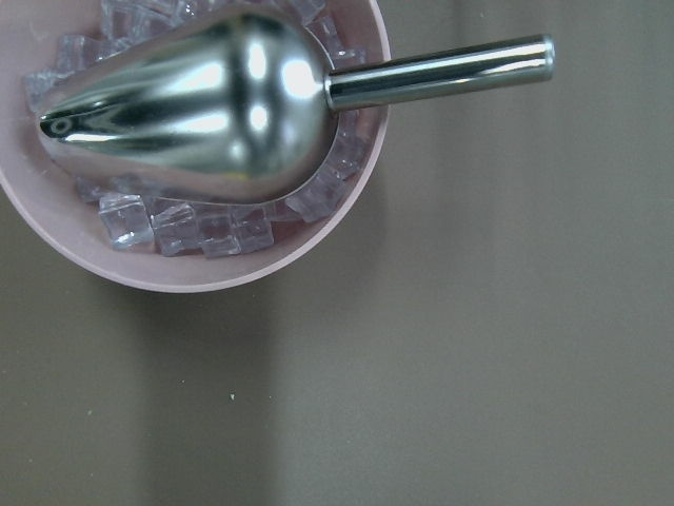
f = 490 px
(1) What's the distance to the spot at (317, 158) from the camera position?
Solution: ~23.4cm
(2) Camera distance of the spot at (126, 318)?
Solution: ~33.2cm
(3) Depth-wise, which is further back, the spot at (117, 20) or the spot at (321, 356)?
Solution: the spot at (321, 356)
(4) the depth at the spot at (600, 109)?
Solution: ~32.3cm
(5) Depth of the spot at (329, 269) from the viewer?
Solution: ~32.9cm
(6) Quick one: depth of the spot at (462, 28)?
Solution: ~32.6cm
(7) What's the straight distance from the spot at (321, 356) over to the spot at (462, 28)?
Solution: ~23.9cm
